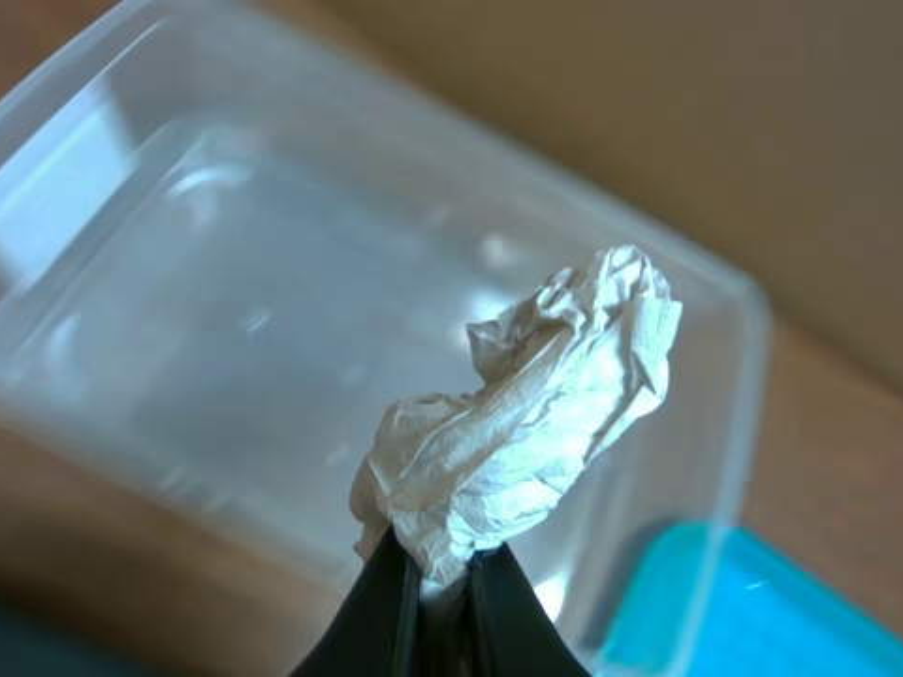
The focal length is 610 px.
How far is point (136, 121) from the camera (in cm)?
32.3
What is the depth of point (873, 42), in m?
0.271
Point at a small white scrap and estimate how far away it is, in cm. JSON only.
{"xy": [476, 459], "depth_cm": 8.4}
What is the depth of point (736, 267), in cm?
40.9
